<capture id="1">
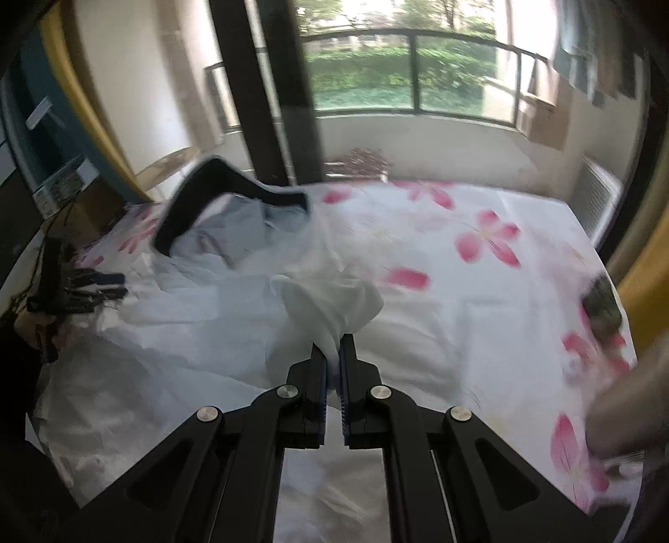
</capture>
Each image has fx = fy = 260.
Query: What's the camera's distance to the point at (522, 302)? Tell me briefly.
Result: Depth: 19.8 cm.
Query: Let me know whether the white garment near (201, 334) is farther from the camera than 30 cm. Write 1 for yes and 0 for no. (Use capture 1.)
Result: 0
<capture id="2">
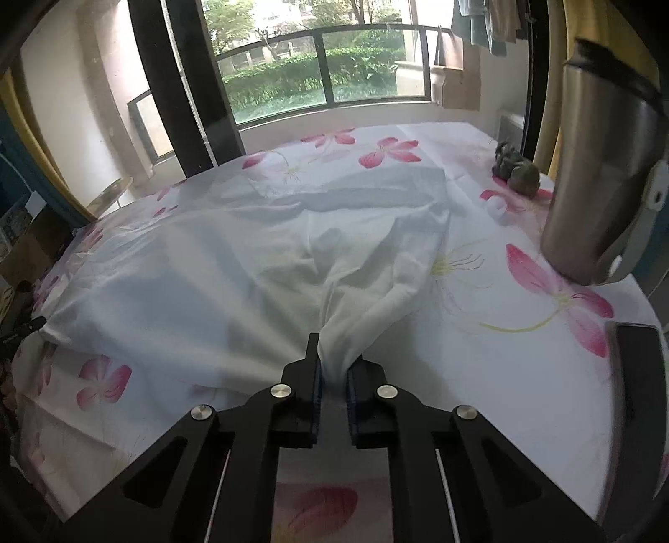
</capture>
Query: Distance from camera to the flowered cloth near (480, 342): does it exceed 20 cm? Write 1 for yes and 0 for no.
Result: 0
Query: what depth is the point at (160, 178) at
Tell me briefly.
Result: About 159.1 cm from the camera.
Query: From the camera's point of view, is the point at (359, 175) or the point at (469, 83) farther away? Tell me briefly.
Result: The point at (469, 83) is farther.
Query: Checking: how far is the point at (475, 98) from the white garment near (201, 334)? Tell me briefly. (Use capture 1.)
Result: ~194.3 cm
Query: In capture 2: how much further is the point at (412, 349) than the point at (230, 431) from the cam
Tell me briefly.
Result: 6.9 cm, approximately.
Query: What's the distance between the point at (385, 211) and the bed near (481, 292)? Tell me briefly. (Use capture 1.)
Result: My estimate is 16.4 cm.
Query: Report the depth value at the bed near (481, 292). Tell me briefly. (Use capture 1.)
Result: Roughly 21.6 cm from the viewpoint.
